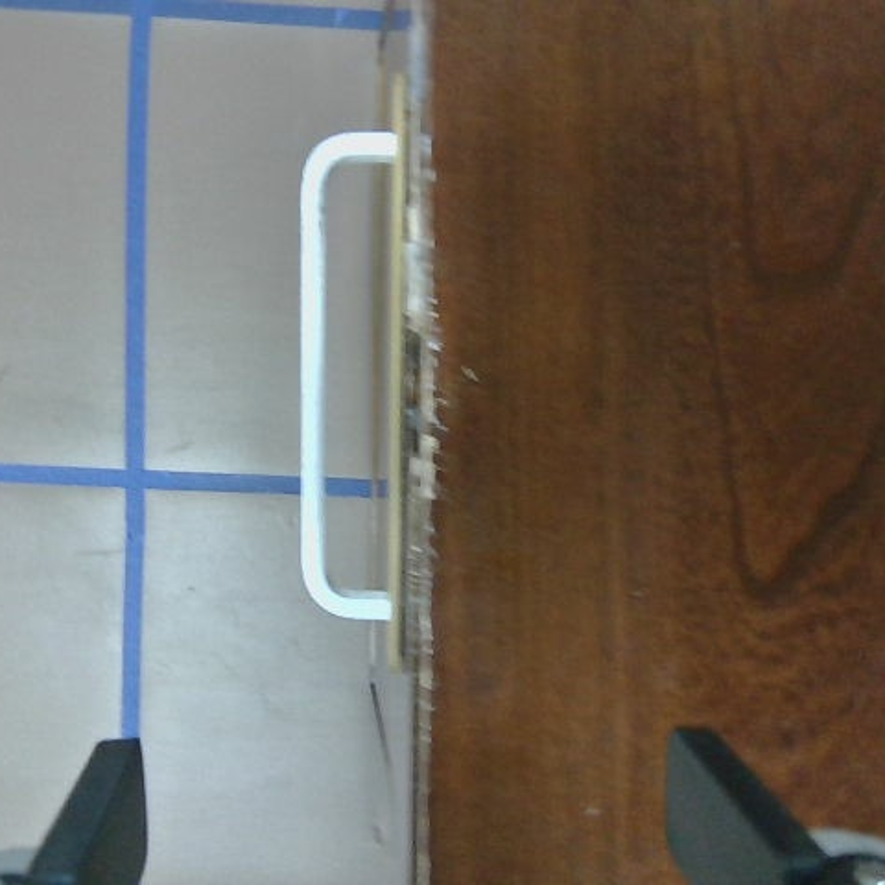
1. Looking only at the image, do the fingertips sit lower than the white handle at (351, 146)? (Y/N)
Y
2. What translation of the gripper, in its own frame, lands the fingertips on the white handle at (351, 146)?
left 7mm; up 151mm; forward 183mm
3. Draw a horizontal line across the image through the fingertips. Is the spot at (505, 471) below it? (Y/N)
N
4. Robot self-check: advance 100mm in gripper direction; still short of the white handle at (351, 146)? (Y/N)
Y
